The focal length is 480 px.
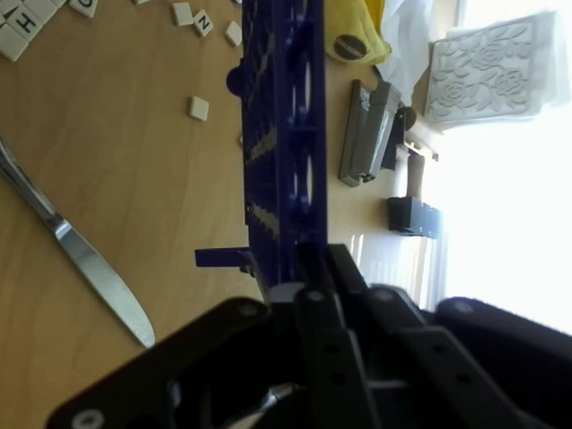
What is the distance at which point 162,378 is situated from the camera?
0.093 metres

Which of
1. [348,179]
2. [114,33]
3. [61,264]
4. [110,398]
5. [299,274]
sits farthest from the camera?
[348,179]

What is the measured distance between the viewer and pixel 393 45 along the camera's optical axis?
0.694 meters

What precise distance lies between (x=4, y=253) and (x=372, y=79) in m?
0.535

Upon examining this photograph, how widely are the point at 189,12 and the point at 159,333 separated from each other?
0.295 m

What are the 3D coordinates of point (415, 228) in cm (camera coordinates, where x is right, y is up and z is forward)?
(18.3, -2.0, 71.2)

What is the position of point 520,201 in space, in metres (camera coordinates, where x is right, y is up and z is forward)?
(0.373, 0.021, 0.815)

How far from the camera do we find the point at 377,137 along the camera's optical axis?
631 millimetres

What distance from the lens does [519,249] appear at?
2.668 feet

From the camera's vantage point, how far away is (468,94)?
75.7cm

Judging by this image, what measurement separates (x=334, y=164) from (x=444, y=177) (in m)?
0.258

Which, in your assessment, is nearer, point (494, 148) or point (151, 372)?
point (151, 372)

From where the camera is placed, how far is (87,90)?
1.197 ft

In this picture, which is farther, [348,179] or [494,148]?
[494,148]

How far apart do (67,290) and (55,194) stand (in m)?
0.074

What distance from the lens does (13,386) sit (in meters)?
0.322

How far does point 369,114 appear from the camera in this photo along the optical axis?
64.2 centimetres

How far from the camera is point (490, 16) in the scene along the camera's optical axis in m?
0.891

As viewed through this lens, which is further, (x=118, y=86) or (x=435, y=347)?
(x=118, y=86)

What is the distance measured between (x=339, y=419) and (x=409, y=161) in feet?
2.296

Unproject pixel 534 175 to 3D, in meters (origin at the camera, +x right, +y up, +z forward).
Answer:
(0.390, 0.061, 0.808)

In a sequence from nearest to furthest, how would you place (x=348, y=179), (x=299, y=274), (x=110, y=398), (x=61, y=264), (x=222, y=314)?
(x=110, y=398), (x=222, y=314), (x=299, y=274), (x=61, y=264), (x=348, y=179)

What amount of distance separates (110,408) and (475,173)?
0.850m
